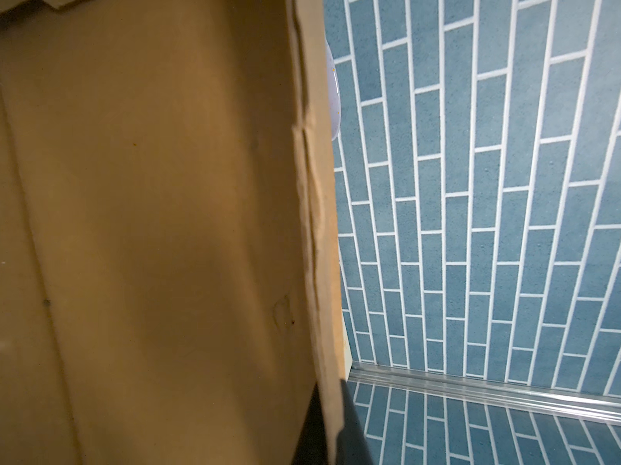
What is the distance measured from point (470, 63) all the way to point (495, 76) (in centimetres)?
3.8

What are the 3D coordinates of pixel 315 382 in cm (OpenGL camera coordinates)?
(0.2, -4.7, -8.7)

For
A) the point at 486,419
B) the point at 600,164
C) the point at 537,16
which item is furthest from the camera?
the point at 486,419

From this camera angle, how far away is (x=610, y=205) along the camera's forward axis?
0.35m

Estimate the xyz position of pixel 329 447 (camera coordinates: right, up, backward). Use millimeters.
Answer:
(5, -50, -63)

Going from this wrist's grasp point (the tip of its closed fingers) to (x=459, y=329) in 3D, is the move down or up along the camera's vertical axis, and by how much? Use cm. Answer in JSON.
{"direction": "down", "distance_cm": 13.9}

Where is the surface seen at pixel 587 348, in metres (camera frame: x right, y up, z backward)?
(0.517, -0.202, -0.446)

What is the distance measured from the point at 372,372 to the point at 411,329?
6.71 inches

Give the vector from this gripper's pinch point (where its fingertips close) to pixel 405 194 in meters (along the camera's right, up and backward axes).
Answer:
(0.166, 0.116, -0.368)

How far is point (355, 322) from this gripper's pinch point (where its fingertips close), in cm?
57.0

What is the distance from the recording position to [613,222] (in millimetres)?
360

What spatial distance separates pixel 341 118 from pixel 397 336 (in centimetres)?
46.2

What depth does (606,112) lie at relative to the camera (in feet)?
1.05

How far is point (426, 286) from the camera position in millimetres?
517

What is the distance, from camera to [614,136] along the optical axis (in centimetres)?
32.5

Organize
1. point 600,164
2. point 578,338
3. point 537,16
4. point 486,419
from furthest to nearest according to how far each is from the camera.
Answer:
point 486,419, point 578,338, point 600,164, point 537,16

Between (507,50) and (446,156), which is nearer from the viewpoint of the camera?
(507,50)

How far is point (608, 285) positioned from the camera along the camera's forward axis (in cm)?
39.3

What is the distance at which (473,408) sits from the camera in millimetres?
544

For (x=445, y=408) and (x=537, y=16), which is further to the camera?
(x=445, y=408)

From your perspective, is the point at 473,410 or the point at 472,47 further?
the point at 473,410

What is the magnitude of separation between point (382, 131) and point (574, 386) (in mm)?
612

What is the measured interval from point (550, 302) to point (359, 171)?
0.41 meters

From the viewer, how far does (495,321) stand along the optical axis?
1.615 ft

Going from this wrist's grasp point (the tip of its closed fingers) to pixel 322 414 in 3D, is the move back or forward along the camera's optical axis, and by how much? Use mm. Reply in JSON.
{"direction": "back", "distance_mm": 20}

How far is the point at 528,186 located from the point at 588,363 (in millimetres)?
366

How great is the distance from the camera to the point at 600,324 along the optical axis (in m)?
0.42
